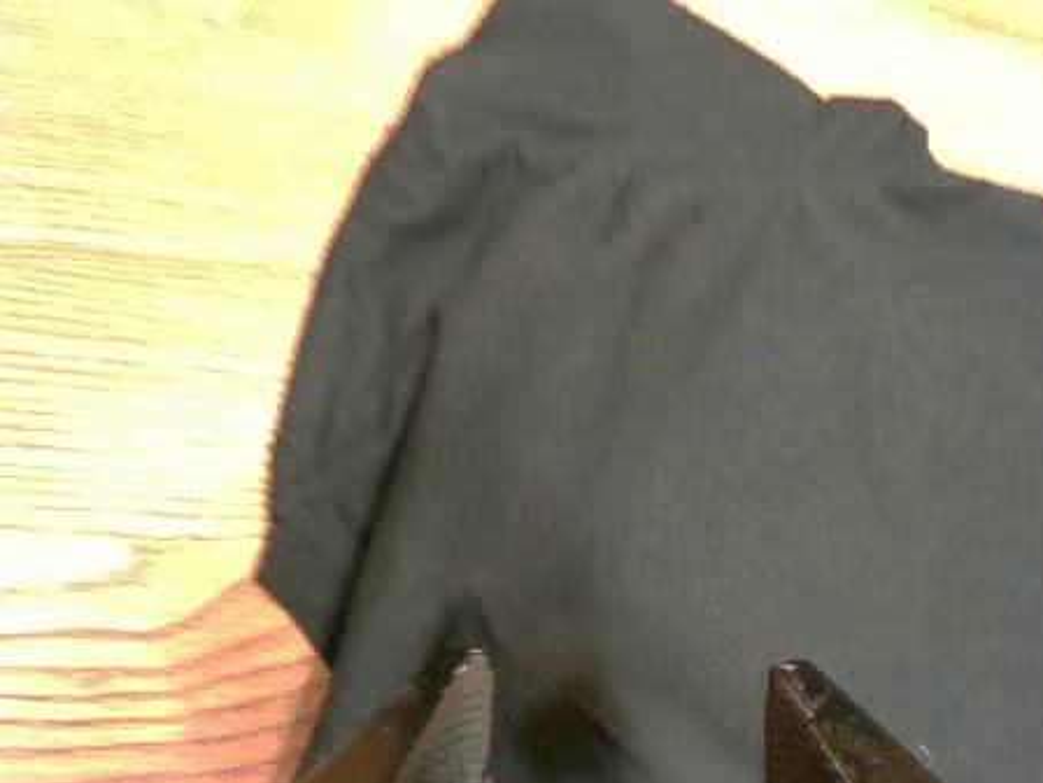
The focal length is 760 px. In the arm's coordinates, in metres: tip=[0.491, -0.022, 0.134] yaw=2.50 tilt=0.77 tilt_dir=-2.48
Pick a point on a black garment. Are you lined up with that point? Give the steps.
Black garment: at (757, 397)
Spot straight below the gripper: (506, 656)
Gap right in the picture ~ 0.084 m
Gap up in the picture ~ 0.090 m
Picture right, in the arm's axes = (cos(yaw), sin(yaw)) = (cos(2.50), sin(2.50)) = (-0.801, 0.598)
Picture up, in the arm's axes = (-sin(yaw), cos(yaw)) = (-0.598, -0.801)
Move = gap right * picture right + gap up * picture up = 0.084 * (-0.801, 0.598) + 0.090 * (-0.598, -0.801) = (-0.121, -0.022) m
New position = tip + move = (0.491, -0.022) + (-0.121, -0.022) = (0.370, -0.044) m
Length of the move = sqrt((-0.121)**2 + (-0.022)**2) = 0.123 m
Lined up (within 0.02 m)? 0.123 >= 0.02, so no
